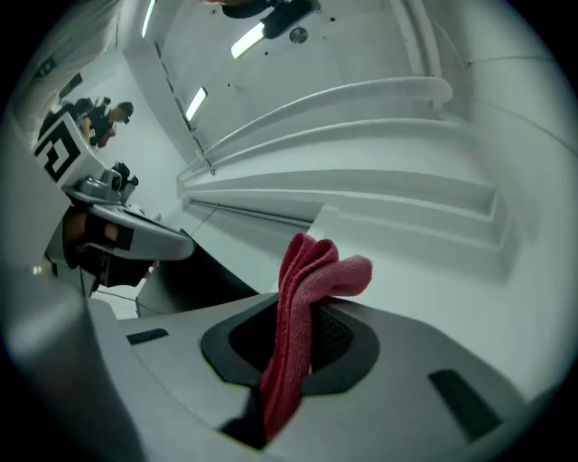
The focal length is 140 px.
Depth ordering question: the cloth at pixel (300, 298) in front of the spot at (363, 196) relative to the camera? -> Yes
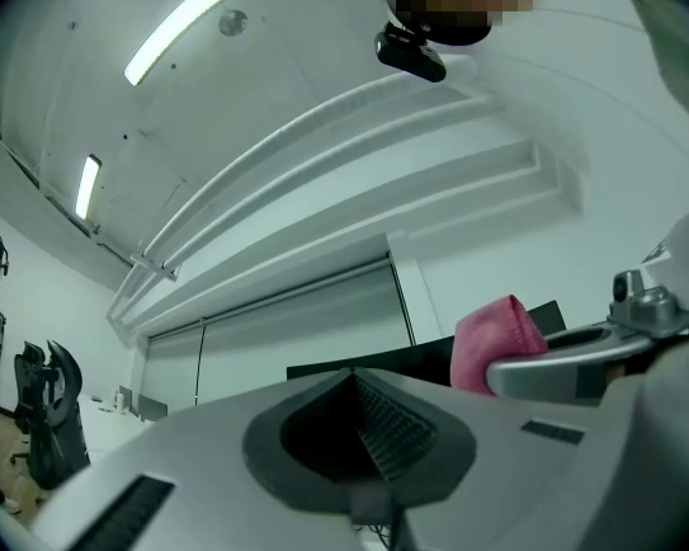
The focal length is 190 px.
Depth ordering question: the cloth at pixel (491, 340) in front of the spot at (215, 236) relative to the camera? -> Yes
